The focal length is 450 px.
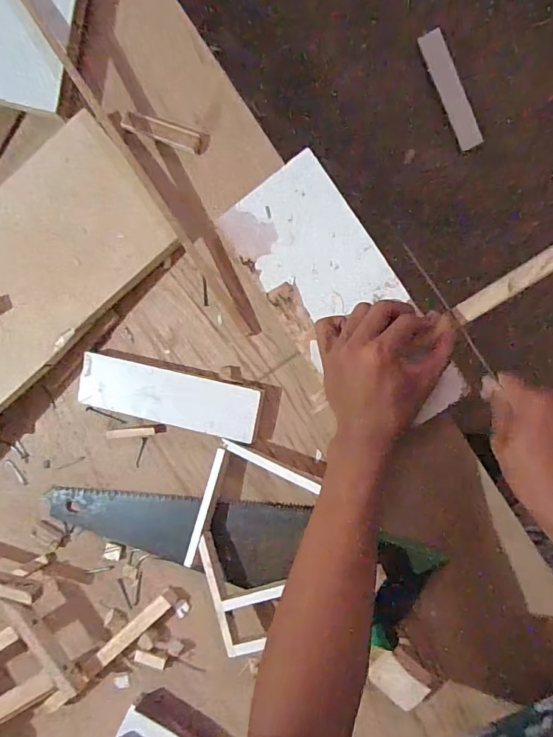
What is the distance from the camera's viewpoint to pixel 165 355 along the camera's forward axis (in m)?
0.510

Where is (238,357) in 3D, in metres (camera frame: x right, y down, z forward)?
(-0.039, -0.011, 0.485)

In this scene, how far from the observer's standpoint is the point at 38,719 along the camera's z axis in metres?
0.559

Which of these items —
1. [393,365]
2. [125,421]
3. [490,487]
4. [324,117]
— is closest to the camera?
[393,365]

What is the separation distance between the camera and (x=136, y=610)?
525 mm

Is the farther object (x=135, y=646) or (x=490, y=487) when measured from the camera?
(x=135, y=646)

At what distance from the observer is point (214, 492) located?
479 mm

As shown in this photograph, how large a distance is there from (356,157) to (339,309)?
15.6 cm

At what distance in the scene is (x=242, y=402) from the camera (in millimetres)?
466

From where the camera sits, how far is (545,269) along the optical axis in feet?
1.249

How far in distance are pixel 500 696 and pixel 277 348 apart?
421 mm

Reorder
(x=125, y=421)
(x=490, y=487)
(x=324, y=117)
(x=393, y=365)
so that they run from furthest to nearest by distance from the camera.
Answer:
(x=125, y=421) > (x=324, y=117) > (x=490, y=487) > (x=393, y=365)

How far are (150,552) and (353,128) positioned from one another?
509 millimetres

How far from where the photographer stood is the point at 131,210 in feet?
1.622

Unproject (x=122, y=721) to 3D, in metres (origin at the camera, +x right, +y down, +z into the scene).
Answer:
(-0.176, 0.410, 0.518)

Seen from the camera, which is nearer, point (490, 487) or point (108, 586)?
point (490, 487)

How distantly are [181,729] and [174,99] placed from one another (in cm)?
70.0

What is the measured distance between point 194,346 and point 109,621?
0.341 metres

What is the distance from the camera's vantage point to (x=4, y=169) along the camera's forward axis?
1.776 ft

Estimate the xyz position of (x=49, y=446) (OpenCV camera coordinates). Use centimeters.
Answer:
(-26.5, 9.3, 55.1)

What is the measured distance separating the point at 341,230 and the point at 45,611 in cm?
56.1

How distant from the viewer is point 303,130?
472mm

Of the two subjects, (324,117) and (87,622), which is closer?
(324,117)
